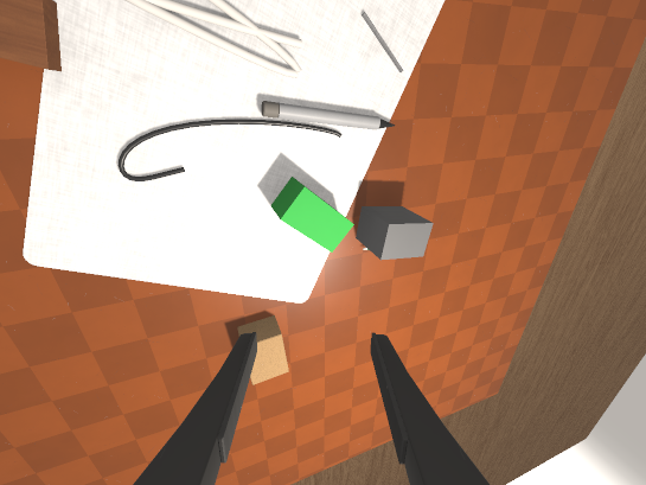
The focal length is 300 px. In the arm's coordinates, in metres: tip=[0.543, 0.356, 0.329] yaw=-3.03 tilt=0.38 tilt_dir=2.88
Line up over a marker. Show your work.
Marker: pixel (321, 115)
Going straight down, the gripper lands at: (223, 158)
Offset right in the image ≈ 0.096 m
Offset up in the image ≈ 0.038 m
Image right, in the arm's axes = (cos(yaw), sin(yaw)) = (cos(-3.03), sin(-3.03)) = (-0.994, -0.111)
Image up, in the arm's axes = (-sin(yaw), cos(yaw)) = (0.111, -0.994)
Move = offset right * image right + offset up * image up = 0.096 * (-0.994, -0.111) + 0.038 * (0.111, -0.994) = (-0.091, -0.048) m
Target = tip + move = (0.543, 0.356) + (-0.091, -0.048) = (0.452, 0.308) m
Length of the move = sqrt((-0.091)^2 + (-0.048)^2) = 0.103 m
Lined up to begin with (within 0.02 m)? 0.103 >= 0.02, so no
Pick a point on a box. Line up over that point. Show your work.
Box: pixel (267, 349)
Going straight down, the gripper lands at: (223, 158)
Offset right in the image ≈ 0.020 m
Offset up in the image ≈ -0.220 m
Image right, in the arm's axes = (cos(yaw), sin(yaw)) = (cos(-3.03), sin(-3.03)) = (-0.994, -0.111)
Image up, in the arm's axes = (-sin(yaw), cos(yaw)) = (0.111, -0.994)
Move = offset right * image right + offset up * image up = 0.020 * (-0.994, -0.111) + (-0.220) * (0.111, -0.994) = (-0.044, 0.216) m
Target = tip + move = (0.543, 0.356) + (-0.044, 0.216) = (0.499, 0.572) m
Length of the move = sqrt((-0.044)^2 + 0.216^2) = 0.220 m
Lined up to begin with (within 0.02 m)? 0.220 >= 0.02, so no
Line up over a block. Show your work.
Block: pixel (311, 215)
Going straight down, the gripper lands at: (223, 158)
Offset right in the image ≈ 0.075 m
Offset up in the image ≈ -0.052 m
Image right, in the arm's axes = (cos(yaw), sin(yaw)) = (cos(-3.03), sin(-3.03)) = (-0.994, -0.111)
Image up, in the arm's axes = (-sin(yaw), cos(yaw)) = (0.111, -0.994)
Move = offset right * image right + offset up * image up = 0.075 * (-0.994, -0.111) + (-0.052) * (0.111, -0.994) = (-0.080, 0.043) m
Target = tip + move = (0.543, 0.356) + (-0.080, 0.043) = (0.463, 0.399) m
Length of the move = sqrt((-0.080)^2 + 0.043^2) = 0.091 m
Lined up to begin with (within 0.02 m)? 0.091 >= 0.02, so no
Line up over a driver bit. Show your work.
Driver bit: pixel (382, 42)
Going straight down, the gripper lands at: (223, 158)
Offset right in the image ≈ 0.161 m
Offset up in the image ≈ 0.101 m
Image right, in the arm's axes = (cos(yaw), sin(yaw)) = (cos(-3.03), sin(-3.03)) = (-0.994, -0.111)
Image up, in the arm's axes = (-sin(yaw), cos(yaw)) = (0.111, -0.994)
Move = offset right * image right + offset up * image up = 0.161 * (-0.994, -0.111) + 0.101 * (0.111, -0.994) = (-0.149, -0.118) m
Target = tip + move = (0.543, 0.356) + (-0.149, -0.118) = (0.394, 0.238) m
Length of the move = sqrt((-0.149)^2 + (-0.118)^2) = 0.190 m
Lined up to begin with (within 0.02 m)? 0.190 >= 0.02, so no
